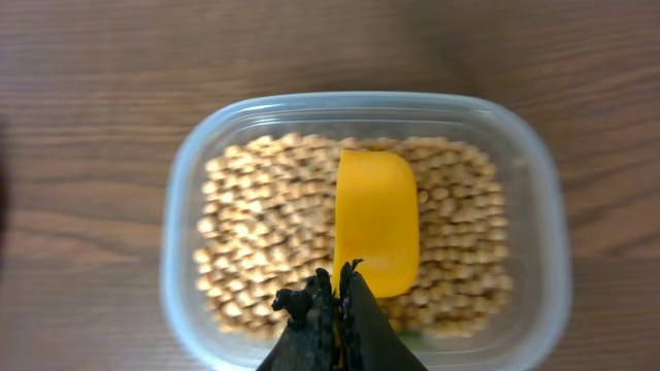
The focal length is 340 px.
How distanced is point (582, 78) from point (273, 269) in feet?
0.756

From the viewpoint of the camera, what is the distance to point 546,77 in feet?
0.720

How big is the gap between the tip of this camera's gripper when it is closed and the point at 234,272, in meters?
0.069

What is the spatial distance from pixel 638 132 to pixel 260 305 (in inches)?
9.91

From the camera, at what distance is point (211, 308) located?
141 millimetres

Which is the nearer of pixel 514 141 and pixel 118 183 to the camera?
pixel 514 141

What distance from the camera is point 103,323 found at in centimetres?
20.2

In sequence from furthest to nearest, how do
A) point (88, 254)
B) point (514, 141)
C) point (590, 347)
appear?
1. point (88, 254)
2. point (590, 347)
3. point (514, 141)

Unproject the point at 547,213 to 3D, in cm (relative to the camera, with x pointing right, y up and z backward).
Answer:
(8.9, -1.2, -13.5)

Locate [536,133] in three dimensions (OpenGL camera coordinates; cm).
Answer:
(13.5, 3.2, -21.3)

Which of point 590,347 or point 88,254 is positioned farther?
point 88,254

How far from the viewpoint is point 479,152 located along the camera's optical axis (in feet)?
0.515

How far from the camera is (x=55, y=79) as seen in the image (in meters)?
0.232

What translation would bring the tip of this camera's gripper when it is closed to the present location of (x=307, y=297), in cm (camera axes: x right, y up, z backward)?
(-0.4, 0.7, 1.2)

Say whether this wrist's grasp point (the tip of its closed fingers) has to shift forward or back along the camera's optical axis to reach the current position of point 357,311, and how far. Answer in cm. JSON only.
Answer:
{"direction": "back", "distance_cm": 2.5}

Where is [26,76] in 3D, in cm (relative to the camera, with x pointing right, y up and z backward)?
(-21.2, 7.5, -23.4)

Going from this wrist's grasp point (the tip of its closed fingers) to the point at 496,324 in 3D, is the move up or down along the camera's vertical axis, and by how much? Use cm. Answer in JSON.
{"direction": "down", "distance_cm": 2.5}

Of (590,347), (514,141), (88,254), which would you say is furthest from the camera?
(88,254)

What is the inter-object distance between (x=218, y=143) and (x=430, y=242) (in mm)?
110

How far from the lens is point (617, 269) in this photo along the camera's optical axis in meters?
0.197

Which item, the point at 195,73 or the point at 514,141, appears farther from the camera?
the point at 195,73

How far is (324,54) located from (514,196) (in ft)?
0.492

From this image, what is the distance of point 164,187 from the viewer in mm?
216

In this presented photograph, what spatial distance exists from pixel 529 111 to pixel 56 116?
317 millimetres

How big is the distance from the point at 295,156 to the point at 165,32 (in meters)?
0.156

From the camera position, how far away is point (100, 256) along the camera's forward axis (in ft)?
0.687

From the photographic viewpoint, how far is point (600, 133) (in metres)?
0.212
